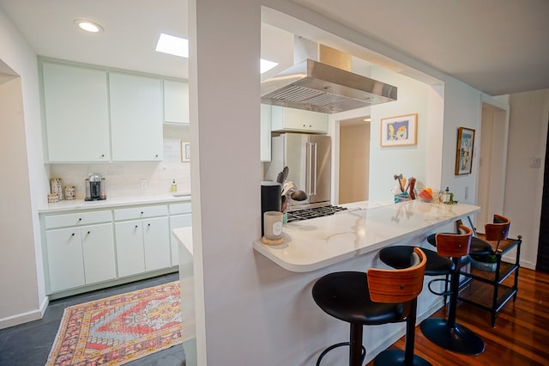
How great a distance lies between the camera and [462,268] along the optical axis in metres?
2.84

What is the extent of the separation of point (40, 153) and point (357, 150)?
196 inches

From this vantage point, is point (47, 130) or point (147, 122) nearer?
point (47, 130)

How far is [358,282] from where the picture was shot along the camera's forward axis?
133 cm

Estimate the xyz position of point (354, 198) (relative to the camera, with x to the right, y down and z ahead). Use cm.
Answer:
(177, 33, 559)

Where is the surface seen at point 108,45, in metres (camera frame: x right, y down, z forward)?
(-1.52, -1.25, 2.32)

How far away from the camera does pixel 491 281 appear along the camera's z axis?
2.26 meters

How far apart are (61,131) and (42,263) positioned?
1323 millimetres

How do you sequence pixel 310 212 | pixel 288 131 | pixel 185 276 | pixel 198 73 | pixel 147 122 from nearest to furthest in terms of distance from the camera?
pixel 198 73, pixel 185 276, pixel 310 212, pixel 147 122, pixel 288 131

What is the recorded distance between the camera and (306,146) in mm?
3783

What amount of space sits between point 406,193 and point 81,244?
341cm

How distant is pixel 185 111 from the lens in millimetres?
3377

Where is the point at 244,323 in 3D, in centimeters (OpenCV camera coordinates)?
(-15, 67, 122)

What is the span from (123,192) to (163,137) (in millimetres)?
893

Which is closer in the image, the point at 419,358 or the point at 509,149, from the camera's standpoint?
the point at 419,358

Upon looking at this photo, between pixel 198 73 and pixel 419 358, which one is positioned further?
pixel 419 358

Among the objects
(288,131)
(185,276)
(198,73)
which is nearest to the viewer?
(198,73)

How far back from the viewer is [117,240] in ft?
9.14

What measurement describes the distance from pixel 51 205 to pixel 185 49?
2.09 m

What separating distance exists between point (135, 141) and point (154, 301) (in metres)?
1.83

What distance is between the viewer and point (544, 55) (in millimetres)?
2039

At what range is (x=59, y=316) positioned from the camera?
2.30 m

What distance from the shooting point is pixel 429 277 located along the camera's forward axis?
2.25 metres
